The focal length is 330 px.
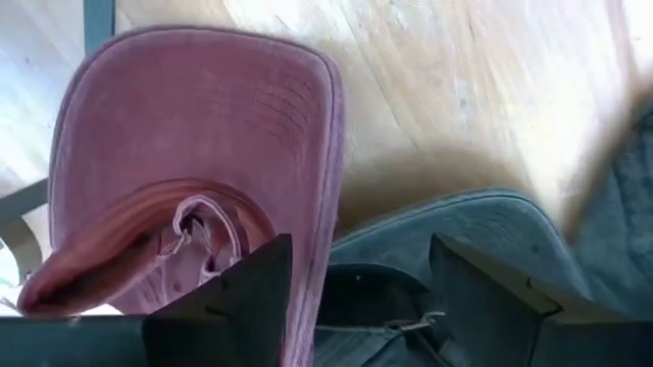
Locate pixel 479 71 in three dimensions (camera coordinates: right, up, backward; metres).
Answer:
(0.067, 0.051, -0.146)

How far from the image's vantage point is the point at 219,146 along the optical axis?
0.565 ft

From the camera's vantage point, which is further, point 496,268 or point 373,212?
point 373,212

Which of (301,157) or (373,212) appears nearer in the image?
(301,157)

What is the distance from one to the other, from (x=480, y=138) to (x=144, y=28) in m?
0.17

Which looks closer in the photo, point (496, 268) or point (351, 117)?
point (496, 268)

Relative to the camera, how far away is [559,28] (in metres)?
0.13

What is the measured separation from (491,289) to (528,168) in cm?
11.7

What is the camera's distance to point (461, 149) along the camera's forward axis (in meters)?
0.17

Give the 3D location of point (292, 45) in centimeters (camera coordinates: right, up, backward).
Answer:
(-1.7, 6.5, -15.1)

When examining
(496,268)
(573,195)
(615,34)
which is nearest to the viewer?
(496,268)

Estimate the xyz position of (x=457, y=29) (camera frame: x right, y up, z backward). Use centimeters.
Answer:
(5.4, 6.7, -13.9)

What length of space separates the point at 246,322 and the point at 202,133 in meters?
0.13

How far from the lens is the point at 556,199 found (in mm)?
171

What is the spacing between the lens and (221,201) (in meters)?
0.16

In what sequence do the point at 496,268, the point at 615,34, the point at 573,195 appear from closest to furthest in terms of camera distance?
the point at 496,268
the point at 615,34
the point at 573,195

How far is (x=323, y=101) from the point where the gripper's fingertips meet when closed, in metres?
0.07

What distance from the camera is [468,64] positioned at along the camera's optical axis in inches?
5.72

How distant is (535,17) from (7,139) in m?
0.29

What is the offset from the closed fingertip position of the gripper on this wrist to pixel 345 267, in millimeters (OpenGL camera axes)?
(-1, -25, -71)

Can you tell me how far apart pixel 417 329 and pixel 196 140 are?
161 mm

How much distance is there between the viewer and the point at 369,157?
173 millimetres

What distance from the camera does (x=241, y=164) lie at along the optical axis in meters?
0.17

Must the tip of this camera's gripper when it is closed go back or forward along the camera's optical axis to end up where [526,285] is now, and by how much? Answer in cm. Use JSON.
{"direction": "back", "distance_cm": 4.0}

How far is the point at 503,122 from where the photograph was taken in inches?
6.12

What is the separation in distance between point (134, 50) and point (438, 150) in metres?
0.16

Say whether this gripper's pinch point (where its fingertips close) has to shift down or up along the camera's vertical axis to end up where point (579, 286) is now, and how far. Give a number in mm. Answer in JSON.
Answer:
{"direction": "down", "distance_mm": 32}
